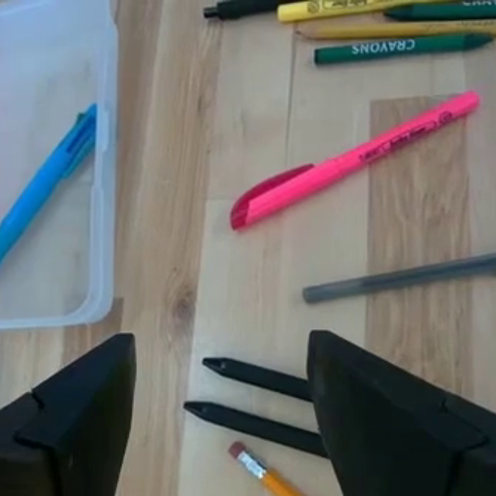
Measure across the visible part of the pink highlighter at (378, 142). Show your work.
Real span ~ 13.6 cm
Edges: (230, 217), (476, 94)
Span in pixels = sqrt((476 - 230)**2 + (217 - 94)**2) = 275 px
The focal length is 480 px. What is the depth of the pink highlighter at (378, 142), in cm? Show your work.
Distance from the camera = focal length * real span / span in pixels = 480 * 13.6 / 275 = 23.7 cm
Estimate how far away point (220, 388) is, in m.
0.250
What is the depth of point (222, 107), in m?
0.289
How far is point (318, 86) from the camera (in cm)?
27.2
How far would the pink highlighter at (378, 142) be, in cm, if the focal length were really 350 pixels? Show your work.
Distance from the camera = focal length * real span / span in pixels = 350 * 13.6 / 275 = 17.3 cm
